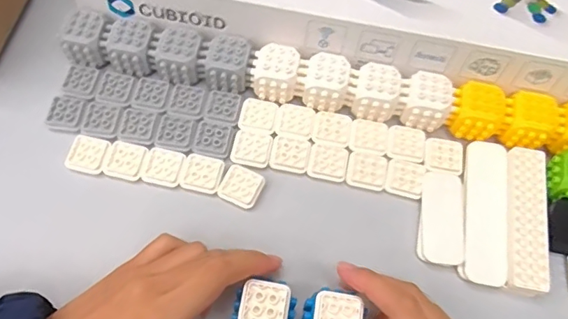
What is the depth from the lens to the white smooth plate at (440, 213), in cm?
34.8
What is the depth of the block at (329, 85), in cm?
37.1
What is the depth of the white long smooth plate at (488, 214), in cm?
34.7
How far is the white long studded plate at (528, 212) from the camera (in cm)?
34.2
